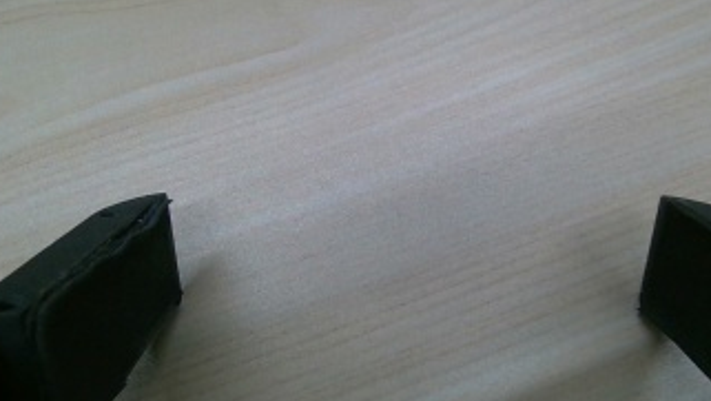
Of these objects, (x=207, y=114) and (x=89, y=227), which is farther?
(x=207, y=114)

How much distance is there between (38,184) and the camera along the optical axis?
0.113 meters

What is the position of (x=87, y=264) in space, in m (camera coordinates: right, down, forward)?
(-0.036, 0.009, 0.066)

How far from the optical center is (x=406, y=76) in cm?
12.3

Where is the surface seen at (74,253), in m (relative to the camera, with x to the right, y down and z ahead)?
(-0.039, 0.007, 0.068)

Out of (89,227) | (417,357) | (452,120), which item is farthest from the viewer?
(452,120)

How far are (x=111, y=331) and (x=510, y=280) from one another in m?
0.075

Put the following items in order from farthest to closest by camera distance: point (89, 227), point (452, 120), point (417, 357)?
point (452, 120) > point (417, 357) > point (89, 227)

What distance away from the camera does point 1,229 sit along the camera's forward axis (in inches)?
4.29

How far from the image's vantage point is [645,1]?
13.2 cm

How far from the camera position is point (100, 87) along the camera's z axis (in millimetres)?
124

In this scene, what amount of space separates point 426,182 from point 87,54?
97 millimetres

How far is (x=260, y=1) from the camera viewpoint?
135 millimetres

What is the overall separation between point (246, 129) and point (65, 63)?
55 millimetres

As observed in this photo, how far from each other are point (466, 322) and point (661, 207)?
0.137 feet

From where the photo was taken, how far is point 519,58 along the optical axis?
0.125 m

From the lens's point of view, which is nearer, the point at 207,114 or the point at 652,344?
the point at 652,344

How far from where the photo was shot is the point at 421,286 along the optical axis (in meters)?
0.101

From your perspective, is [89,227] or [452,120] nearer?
[89,227]

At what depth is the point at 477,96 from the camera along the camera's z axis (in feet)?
0.395

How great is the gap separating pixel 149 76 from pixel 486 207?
0.299ft

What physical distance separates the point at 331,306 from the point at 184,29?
8.6 centimetres

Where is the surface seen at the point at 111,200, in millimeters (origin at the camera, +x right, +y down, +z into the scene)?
(-56, 0, 111)
